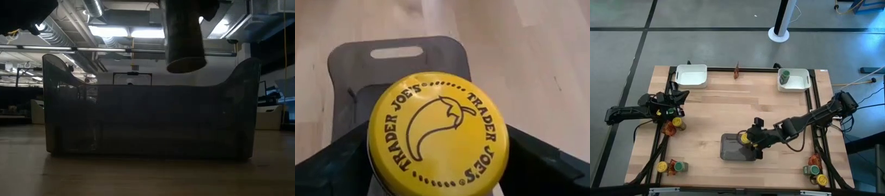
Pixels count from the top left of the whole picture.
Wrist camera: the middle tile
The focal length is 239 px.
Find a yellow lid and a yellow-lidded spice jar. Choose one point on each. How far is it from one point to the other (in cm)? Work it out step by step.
Yellow lid: pixel (388, 178), depth ~ 7.2 cm
Yellow-lidded spice jar: pixel (438, 139), depth ~ 7.6 cm
Offset across the image ~ 1.9 cm
Depth offset = 7.6 - 7.2 = 0.4 cm
Straight-line distance = sqrt(offset across the image**2 + depth offset**2) = sqrt(1.9**2 + 0.4**2) = 1.9 cm
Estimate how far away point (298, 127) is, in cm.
29.6
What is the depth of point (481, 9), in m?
0.357
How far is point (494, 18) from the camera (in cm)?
34.9
